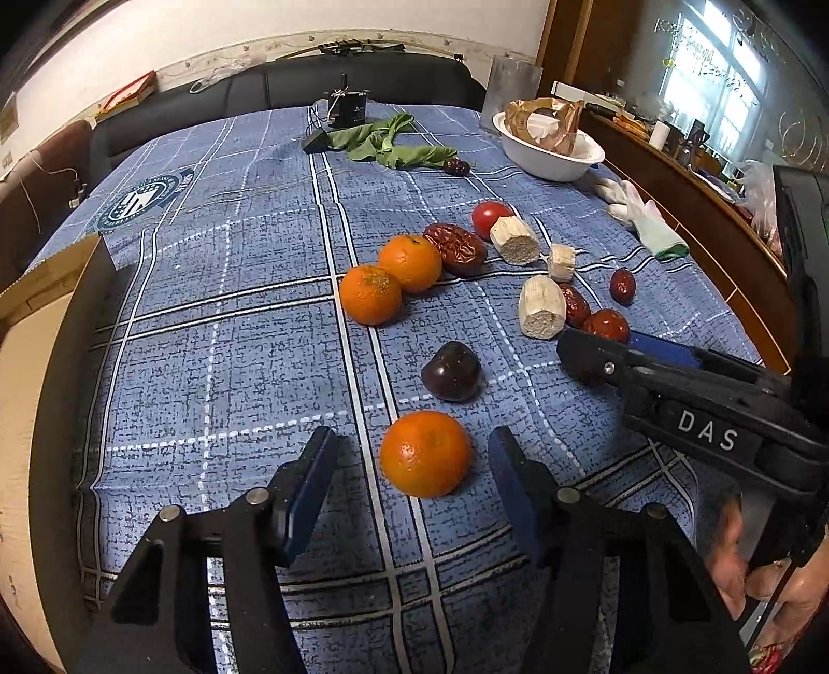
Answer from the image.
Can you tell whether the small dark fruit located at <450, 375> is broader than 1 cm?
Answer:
Yes
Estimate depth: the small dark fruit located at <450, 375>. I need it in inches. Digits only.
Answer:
5
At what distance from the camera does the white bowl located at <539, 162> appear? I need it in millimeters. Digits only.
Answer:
303
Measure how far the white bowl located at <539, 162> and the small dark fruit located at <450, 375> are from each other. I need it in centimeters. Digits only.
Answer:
31
